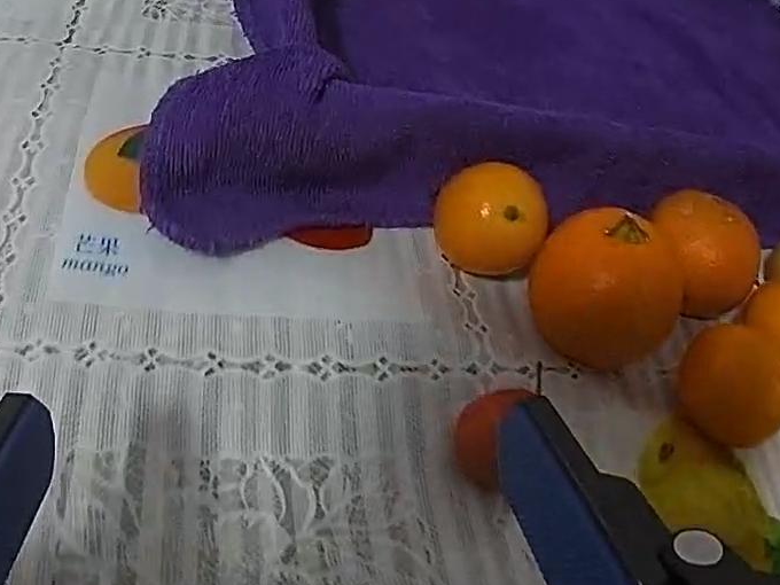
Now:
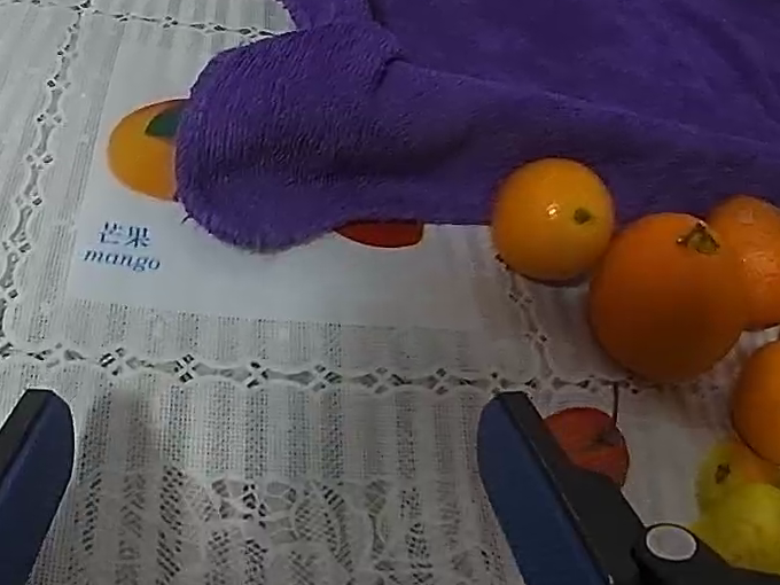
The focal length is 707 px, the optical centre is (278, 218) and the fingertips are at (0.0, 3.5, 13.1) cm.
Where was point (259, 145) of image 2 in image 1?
[213, 161]
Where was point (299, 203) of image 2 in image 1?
[253, 212]
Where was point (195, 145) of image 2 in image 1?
[156, 163]
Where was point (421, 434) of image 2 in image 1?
[363, 415]
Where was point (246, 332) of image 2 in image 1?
[204, 326]
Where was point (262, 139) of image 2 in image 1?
[214, 156]
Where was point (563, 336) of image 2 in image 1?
[505, 326]
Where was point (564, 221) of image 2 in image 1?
[496, 220]
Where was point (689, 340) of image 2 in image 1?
[629, 327]
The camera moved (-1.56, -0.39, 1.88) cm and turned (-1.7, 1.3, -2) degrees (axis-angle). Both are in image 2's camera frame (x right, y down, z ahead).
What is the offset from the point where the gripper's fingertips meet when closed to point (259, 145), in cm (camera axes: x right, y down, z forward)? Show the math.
Match in image 1: (213, 161)
Lens distortion: small
Corrected for the turn = (213, 161) rotated by (1.7, -1.3, 2) degrees = (199, 137)
Shift in x = 199 − 259 = -60 px
Pixels from centre = 199 − 278 = -79 px
Depth = (focal length × move right − pixels from centre × move ahead) ÷ shift = (707 × (-1.56) − (-79) × 1.88) ÷ (-60) = (-1102.92 − (-148.52)) ÷ (-60) = -954.4 ÷ (-60) = 15.9 cm
Right of the camera = (x − centre x) × depth ÷ focal length = (259 − 278) × 15.9 ÷ 707 = -0.4 cm
Down from the camera = (y − centre y) × depth ÷ focal length = (145 − 218) × 15.9 ÷ 707 = -1.6 cm
Offset = (right, down, depth) − fingertips = (-0.4, -1.6, 15.9) − (0.0, 3.5, 13.1) = (-0.4, -5.1, 2.8) cm
Is that point where the fingertips would close? no
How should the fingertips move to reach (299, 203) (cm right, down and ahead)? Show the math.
Match in image 1: (253, 212)
Lens distortion: small
Corrected for the turn = (253, 212) rotated by (1.7, -1.3, 2) degrees = (237, 190)
Shift in x = 237 − 299 = -62 px
Pixels from centre = 237 − 278 = -41 px
Depth = (focal length × move right − pixels from centre × move ahead) ÷ shift = (707 × (-1.56) − (-41) × 1.88) ÷ (-62) = (-1102.92 − (-77.08)) ÷ (-62) = -1025.84 ÷ (-62) = 16.5 cm
Right of the camera = (x − centre x) × depth ÷ focal length = (299 − 278) × 16.5 ÷ 707 = 0.5 cm
Down from the camera = (y − centre y) × depth ÷ focal length = (203 − 218) × 16.5 ÷ 707 = -0.4 cm
Offset = (right, down, depth) − fingertips = (0.5, -0.4, 16.5) − (0.0, 3.5, 13.1) = (0.5, -3.9, 3.4) cm
Is that point where the fingertips would close? no
